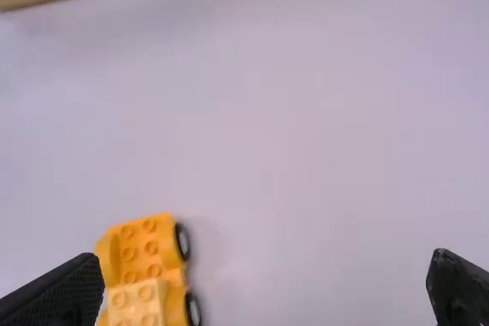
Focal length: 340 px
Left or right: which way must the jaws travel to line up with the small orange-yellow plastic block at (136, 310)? Left
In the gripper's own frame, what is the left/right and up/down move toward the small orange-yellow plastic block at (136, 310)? 74 millimeters to the left, then 99 millimeters down
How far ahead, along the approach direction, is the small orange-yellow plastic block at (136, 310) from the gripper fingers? Approx. 64 millimeters
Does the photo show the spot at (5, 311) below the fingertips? Yes
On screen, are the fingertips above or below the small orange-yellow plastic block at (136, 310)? Above
